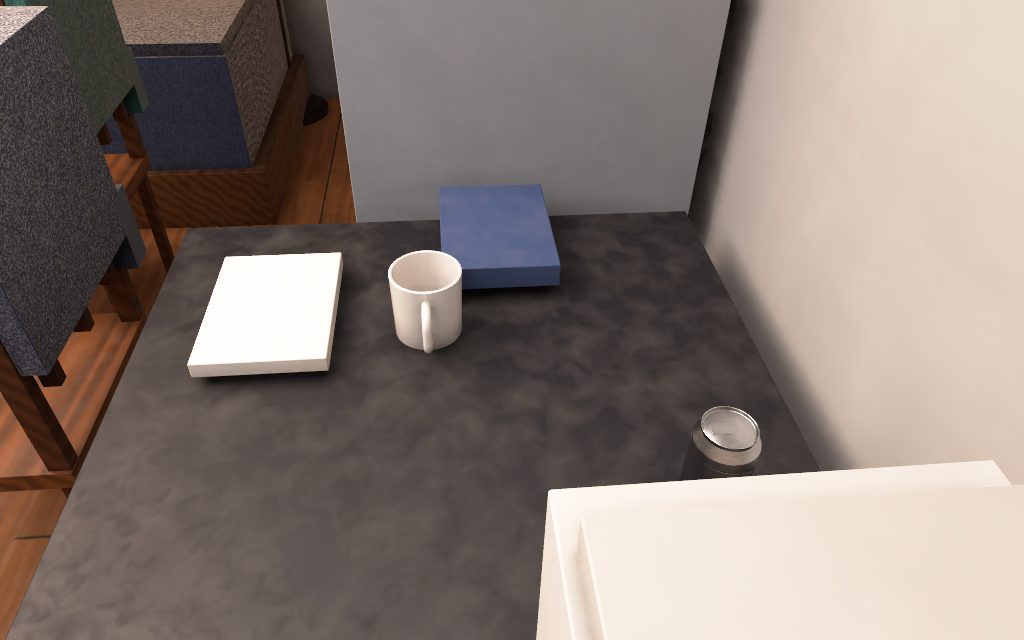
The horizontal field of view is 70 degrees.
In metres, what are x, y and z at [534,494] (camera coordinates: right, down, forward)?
(0.023, 0.181, 0.763)

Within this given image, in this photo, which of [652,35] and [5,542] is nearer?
[652,35]

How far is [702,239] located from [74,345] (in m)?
1.275

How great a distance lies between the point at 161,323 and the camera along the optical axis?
0.961 meters

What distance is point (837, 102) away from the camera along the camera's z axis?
2.877 feet

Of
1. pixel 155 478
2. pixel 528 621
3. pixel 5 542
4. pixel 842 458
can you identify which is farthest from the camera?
pixel 5 542

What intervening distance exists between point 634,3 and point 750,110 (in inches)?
9.62

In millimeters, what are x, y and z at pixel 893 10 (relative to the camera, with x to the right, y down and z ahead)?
(395, -321, 762)

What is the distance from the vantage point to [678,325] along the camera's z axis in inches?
38.48

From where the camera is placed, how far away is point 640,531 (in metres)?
0.376

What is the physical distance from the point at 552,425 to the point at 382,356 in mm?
236

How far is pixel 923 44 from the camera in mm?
717

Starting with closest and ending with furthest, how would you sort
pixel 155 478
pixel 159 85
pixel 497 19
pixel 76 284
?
pixel 155 478, pixel 497 19, pixel 76 284, pixel 159 85

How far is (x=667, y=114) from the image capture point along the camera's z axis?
115.5 centimetres

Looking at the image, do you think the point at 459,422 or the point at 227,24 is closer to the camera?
the point at 459,422

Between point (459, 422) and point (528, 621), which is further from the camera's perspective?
point (459, 422)

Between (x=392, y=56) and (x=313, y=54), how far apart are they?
2.697 meters

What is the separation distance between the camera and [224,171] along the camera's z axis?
8.533 feet

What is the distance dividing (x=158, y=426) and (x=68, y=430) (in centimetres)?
65.6

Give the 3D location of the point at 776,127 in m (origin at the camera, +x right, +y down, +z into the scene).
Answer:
(0.374, -0.272, 1.039)

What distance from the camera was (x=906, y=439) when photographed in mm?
774

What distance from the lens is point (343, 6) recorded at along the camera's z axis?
100.7 cm

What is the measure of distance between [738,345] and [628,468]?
0.262m
